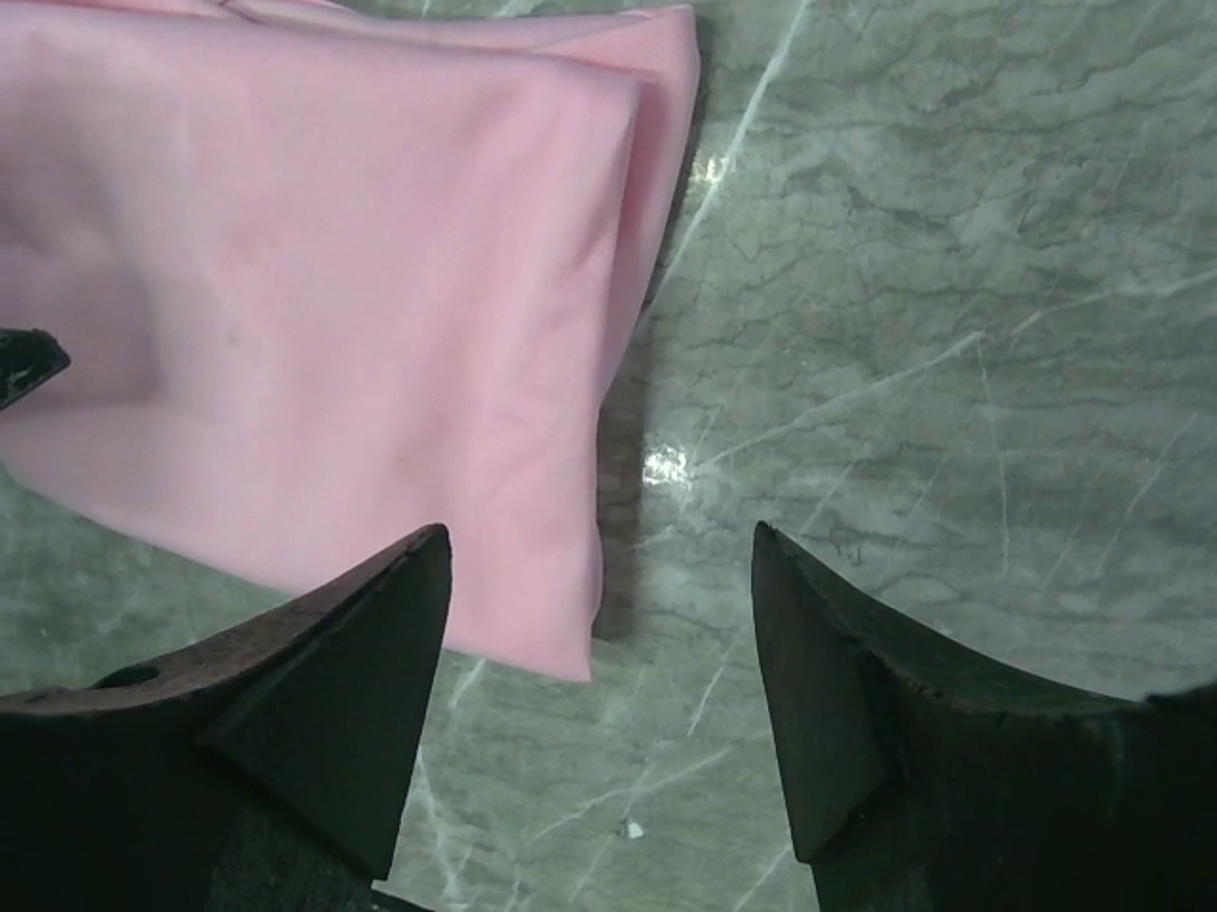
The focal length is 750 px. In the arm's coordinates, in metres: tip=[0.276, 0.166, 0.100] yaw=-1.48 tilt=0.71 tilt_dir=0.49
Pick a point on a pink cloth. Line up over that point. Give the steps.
Pink cloth: at (331, 247)
Where the gripper would land: (703, 448)
Error right in the image ≈ -0.110 m
Error up in the image ≈ 0.061 m
Image right, in the arm's axes = (cos(yaw), sin(yaw)) = (cos(-1.48), sin(-1.48)) = (0.091, -0.996)
Image up, in the arm's axes = (-sin(yaw), cos(yaw)) = (0.996, 0.091)
Move = error right · image right + error up · image up = -0.110 · (0.091, -0.996) + 0.061 · (0.996, 0.091) = (0.051, 0.115) m
Goal = tip + move = (0.276, 0.166) + (0.051, 0.115) = (0.327, 0.281) m
Length of the move = √(0.051² + 0.115²) = 0.126 m
Lined up before the move (within 0.02 m)? 0.126 ≥ 0.02, so no
